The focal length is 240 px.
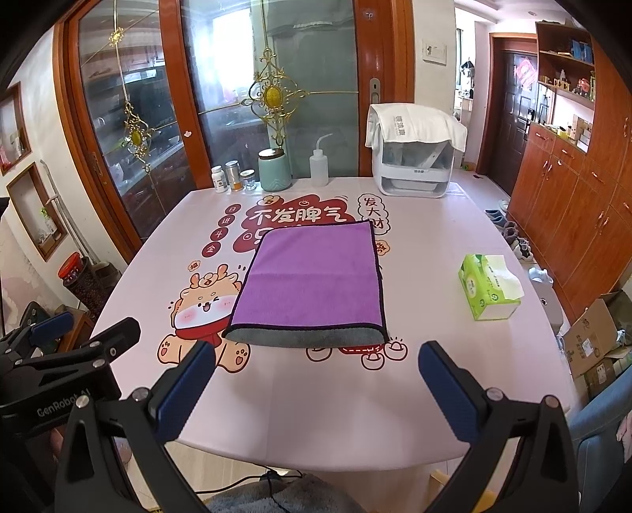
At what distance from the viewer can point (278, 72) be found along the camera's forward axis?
61.0cm

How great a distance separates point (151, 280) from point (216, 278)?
215mm

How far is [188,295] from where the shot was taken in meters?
0.50

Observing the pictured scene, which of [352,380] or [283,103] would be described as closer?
[352,380]

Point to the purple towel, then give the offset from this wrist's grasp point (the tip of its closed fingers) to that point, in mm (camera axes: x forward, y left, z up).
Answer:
(312,280), offset (375, 10, 17)

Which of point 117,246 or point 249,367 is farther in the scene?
point 117,246

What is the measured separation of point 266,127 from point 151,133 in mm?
563

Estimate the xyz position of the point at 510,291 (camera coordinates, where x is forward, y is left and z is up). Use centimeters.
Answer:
(35.8, -37.6, -3.8)

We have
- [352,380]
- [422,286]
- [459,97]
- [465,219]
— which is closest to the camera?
[352,380]

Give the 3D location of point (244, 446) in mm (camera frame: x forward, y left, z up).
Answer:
(286, 110, -267)

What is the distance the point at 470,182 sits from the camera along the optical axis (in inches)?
95.51

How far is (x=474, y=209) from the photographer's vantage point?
0.68 m

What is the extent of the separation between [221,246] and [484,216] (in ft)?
2.70

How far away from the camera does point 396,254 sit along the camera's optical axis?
54.9 cm

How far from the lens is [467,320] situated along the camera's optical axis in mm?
407

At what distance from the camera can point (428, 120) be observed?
0.54 metres

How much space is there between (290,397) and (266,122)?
85.8cm

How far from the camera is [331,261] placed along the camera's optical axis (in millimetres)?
542
